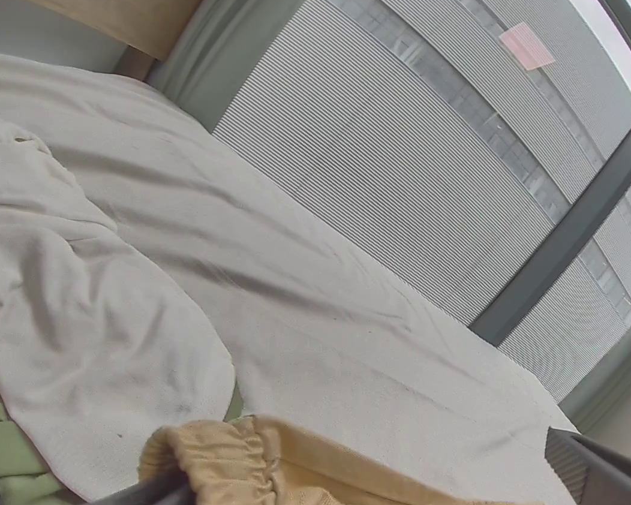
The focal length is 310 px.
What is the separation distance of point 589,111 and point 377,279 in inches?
47.90

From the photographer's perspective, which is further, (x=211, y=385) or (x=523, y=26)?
(x=523, y=26)

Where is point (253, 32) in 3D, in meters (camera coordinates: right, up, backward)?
(-0.210, 0.636, -0.831)

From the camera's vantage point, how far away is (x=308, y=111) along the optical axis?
1.001 meters

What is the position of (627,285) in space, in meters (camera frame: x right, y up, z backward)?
(1.552, -0.135, -1.053)

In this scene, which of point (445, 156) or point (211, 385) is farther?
point (445, 156)

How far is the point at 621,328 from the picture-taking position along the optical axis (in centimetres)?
112.2

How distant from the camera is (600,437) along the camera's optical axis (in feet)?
3.536

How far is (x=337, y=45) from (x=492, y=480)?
118.5cm

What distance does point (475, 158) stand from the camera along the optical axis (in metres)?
1.030

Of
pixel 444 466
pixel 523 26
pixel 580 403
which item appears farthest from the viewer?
pixel 580 403

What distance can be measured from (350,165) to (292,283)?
2.367ft

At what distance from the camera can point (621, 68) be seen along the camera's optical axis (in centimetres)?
87.1

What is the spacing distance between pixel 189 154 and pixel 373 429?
0.585 m

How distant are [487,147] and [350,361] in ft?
3.421

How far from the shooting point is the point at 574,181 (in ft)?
3.420

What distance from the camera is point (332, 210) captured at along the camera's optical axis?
1083mm

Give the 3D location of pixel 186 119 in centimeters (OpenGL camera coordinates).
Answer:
(-36.7, 36.4, -83.8)

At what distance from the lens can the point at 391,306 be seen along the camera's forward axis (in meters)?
0.653

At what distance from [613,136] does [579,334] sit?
997 mm

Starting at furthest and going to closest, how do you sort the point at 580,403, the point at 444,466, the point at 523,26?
the point at 580,403, the point at 523,26, the point at 444,466

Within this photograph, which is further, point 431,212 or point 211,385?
point 431,212

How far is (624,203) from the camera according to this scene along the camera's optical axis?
0.961 meters
